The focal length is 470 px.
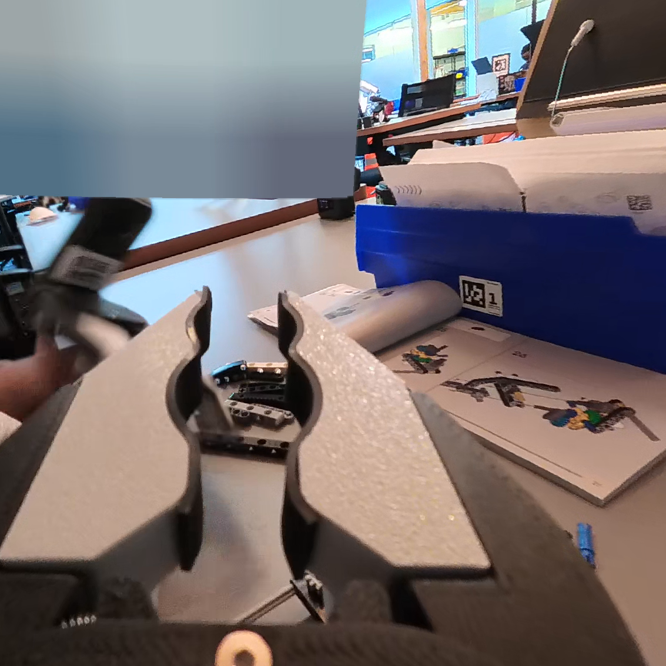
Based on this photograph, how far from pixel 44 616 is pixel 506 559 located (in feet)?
0.197

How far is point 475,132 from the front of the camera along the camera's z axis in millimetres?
2127

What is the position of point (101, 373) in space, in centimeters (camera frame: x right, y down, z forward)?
(-4.7, 0.8, 9.0)

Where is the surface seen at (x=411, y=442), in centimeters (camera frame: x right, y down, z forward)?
(1.3, 1.9, 8.6)

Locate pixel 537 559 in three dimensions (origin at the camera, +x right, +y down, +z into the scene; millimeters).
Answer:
(27, 31, 70)

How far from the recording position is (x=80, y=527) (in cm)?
6.2

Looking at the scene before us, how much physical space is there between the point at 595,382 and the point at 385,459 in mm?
296

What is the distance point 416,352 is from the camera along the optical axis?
39.7cm

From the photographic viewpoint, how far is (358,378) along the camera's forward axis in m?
0.098

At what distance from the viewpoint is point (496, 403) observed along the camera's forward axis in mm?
324

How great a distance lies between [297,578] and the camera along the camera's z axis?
195 mm

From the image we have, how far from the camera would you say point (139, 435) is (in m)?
0.077

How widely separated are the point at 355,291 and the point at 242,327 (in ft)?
0.448

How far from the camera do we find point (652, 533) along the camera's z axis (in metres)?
0.231

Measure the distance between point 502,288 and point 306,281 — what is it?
0.275 meters

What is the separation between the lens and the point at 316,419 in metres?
0.087
